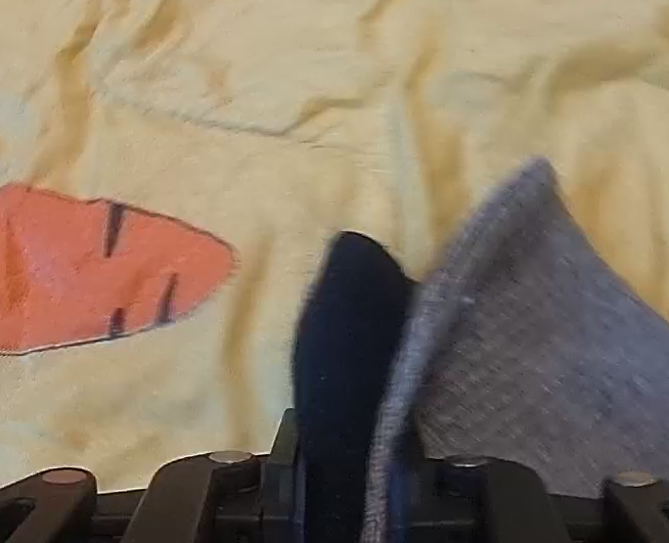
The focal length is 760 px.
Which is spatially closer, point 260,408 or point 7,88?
point 260,408

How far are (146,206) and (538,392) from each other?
0.363 ft

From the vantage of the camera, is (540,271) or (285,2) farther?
(285,2)

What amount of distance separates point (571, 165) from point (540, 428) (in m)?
0.091

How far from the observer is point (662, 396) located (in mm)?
149

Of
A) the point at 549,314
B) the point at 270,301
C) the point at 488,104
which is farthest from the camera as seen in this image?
the point at 488,104

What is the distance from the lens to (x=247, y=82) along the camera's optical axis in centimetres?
21.3

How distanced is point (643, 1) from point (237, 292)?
0.162 meters

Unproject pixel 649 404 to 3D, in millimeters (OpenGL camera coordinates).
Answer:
(64, -28, -146)

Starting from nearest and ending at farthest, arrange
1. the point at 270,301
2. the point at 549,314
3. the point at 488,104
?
the point at 549,314
the point at 270,301
the point at 488,104

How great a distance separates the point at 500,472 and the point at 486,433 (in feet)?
0.151

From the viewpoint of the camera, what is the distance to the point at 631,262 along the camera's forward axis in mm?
191

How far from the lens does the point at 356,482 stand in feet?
0.430

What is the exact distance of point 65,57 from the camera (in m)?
0.218

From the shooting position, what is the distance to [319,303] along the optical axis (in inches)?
6.70

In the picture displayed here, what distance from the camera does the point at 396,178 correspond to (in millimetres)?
199

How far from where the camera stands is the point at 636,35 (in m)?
0.219

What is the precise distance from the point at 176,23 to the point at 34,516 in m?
0.180

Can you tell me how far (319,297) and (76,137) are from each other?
0.087 meters

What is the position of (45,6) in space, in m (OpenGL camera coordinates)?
(-0.096, 0.087, -0.228)

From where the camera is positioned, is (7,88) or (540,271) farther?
(7,88)

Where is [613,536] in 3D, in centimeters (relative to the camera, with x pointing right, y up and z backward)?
(3.3, -3.1, -8.2)

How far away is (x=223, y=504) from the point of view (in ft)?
0.299
